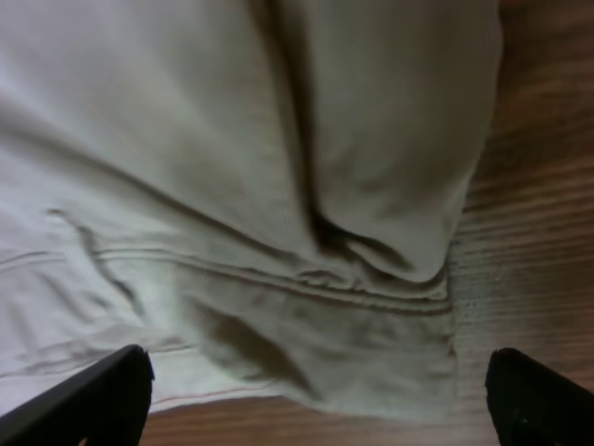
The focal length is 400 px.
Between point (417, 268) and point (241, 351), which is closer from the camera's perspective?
point (417, 268)

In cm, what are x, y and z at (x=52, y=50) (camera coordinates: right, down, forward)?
(-7.1, -5.0, 11.9)

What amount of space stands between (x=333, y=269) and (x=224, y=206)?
4.1 centimetres

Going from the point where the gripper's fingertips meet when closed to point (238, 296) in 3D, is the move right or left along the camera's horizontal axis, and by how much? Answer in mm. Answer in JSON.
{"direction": "left", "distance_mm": 26}

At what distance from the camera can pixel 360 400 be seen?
0.158 meters

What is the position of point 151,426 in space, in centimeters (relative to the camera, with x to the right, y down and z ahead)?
(-7.8, 11.0, 22.0)

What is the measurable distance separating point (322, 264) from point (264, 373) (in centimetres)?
5.3

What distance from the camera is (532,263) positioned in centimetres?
12.0

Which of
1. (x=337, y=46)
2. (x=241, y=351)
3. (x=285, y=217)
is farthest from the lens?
(x=241, y=351)

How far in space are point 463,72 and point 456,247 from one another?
0.175 feet

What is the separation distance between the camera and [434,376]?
14.8 cm

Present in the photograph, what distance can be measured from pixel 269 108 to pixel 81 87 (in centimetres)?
6.0

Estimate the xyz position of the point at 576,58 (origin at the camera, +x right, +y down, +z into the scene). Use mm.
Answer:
(67, -39, 91)

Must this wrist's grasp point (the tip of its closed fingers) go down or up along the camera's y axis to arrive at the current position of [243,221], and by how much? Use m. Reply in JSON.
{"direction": "up", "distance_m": 0.035}

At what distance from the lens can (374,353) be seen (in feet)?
0.476

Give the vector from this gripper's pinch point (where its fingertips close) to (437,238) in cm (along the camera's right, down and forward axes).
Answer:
(3.8, -3.0, 2.5)

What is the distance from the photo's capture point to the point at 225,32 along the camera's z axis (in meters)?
0.102

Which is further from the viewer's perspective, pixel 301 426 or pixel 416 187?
pixel 301 426

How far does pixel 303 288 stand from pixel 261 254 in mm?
19

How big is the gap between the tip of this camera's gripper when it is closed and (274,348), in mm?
60

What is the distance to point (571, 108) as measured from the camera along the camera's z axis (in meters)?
0.097

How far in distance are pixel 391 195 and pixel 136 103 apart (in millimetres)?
79

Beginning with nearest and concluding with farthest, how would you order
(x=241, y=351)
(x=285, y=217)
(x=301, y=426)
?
1. (x=285, y=217)
2. (x=241, y=351)
3. (x=301, y=426)

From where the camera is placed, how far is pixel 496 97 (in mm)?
100

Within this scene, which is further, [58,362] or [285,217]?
[58,362]

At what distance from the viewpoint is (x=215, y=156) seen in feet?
0.399

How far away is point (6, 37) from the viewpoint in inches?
4.71
